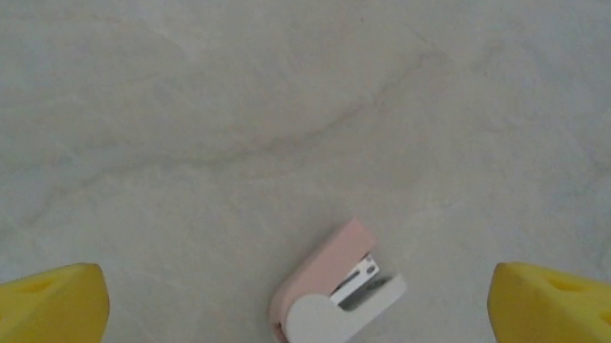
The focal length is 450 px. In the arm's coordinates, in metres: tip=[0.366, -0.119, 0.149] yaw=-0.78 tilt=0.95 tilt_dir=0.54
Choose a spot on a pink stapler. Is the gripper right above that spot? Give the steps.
Pink stapler: pixel (335, 306)
Spot straight below the gripper: (202, 313)
Offset right in the picture ≈ 0.054 m
Offset up in the picture ≈ 0.002 m
Picture right, in the arm's axes = (cos(yaw), sin(yaw)) = (cos(-0.78), sin(-0.78)) = (0.711, -0.703)
Picture up, in the arm's axes = (-sin(yaw), cos(yaw)) = (0.703, 0.711)
Move = offset right · picture right + offset up · picture up = 0.054 · (0.711, -0.703) + 0.002 · (0.703, 0.711) = (0.040, -0.037) m
Target = tip + move = (0.366, -0.119) + (0.040, -0.037) = (0.406, -0.156) m
Length of the move = √(0.040² + (-0.037)²) = 0.054 m
Lined up (within 0.02 m)? 0.054 ≥ 0.02, so no
